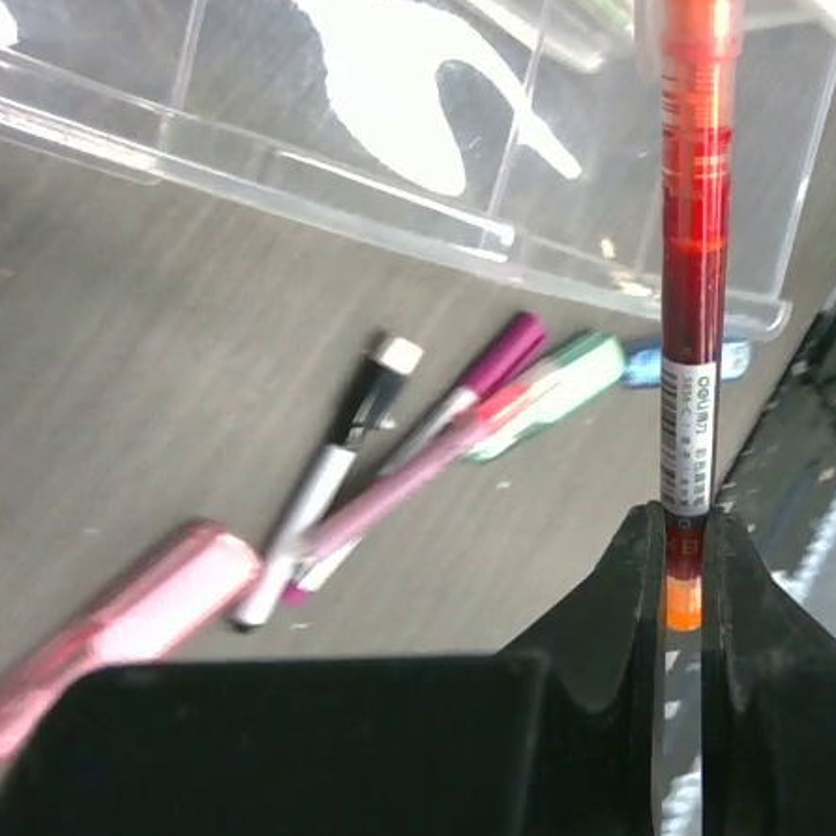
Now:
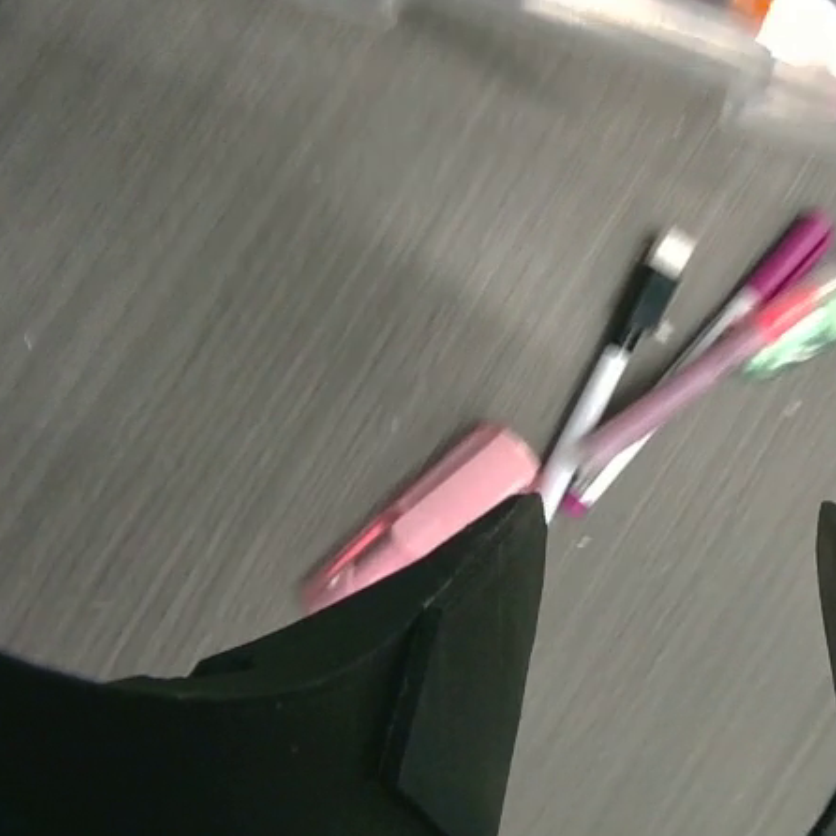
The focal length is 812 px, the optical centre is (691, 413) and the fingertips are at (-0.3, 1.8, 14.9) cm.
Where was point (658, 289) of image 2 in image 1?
[386, 384]
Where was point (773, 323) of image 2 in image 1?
[490, 418]
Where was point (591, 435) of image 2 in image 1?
[314, 530]
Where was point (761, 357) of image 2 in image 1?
[480, 447]
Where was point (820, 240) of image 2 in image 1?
[536, 339]
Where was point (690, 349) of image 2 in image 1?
[412, 440]
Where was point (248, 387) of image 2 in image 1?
out of view
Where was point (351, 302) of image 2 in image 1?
[46, 409]
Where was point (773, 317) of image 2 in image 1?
[490, 413]
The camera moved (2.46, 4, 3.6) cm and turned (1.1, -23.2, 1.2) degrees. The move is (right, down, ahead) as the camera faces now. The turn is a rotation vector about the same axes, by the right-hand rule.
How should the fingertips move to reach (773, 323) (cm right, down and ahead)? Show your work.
Match in image 1: (490, 418)
Lens distortion: small
With the camera's turn undone = (490, 418) rotated by (-1.1, 23.2, -1.2) degrees = (824, 434)
Disparity in y = 434 − 323 = 111 px
Pixels from centre = 434 − 413 = 21 px
Depth = (focal length × move down − pixels from centre × move ahead) ÷ disparity = (812 × 4 − 21 × 3.6) ÷ 111 = (3248 − 75.6) ÷ 111 = 3172.4 ÷ 111 = 28.6 cm
Right of the camera = (x − centre x) × depth ÷ focal length = (773 − 691) × 28.6 ÷ 812 = 2.9 cm
Down from the camera = (y − centre y) × depth ÷ focal length = (323 − 413) × 28.6 ÷ 812 = -3.2 cm
Offset = (right, down, depth) − fingertips = (2.9, -3.2, 28.6) − (-0.3, 1.8, 14.9) = (3.2, -5.0, 13.7) cm
Between the fingers? no
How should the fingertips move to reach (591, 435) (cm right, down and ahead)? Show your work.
Match in image 1: (314, 530)
Lens distortion: small
With the camera's turn undone = (314, 530) rotated by (-1.1, 23.2, -1.2) degrees = (669, 538)
Disparity in y = 538 − 435 = 103 px
Pixels from centre = 538 − 413 = 125 px
Depth = (focal length × move down − pixels from centre × move ahead) ÷ disparity = (812 × 4 − 125 × 3.6) ÷ 103 = (3248 − 450) ÷ 103 = 2798 ÷ 103 = 27.2 cm
Right of the camera = (x − centre x) × depth ÷ focal length = (591 − 691) × 27.2 ÷ 812 = -3.3 cm
Down from the camera = (y − centre y) × depth ÷ focal length = (435 − 413) × 27.2 ÷ 812 = 0.7 cm
Offset = (right, down, depth) − fingertips = (-3.3, 0.7, 27.2) − (-0.3, 1.8, 14.9) = (-3.0, -1.1, 12.3) cm
Between the fingers? no
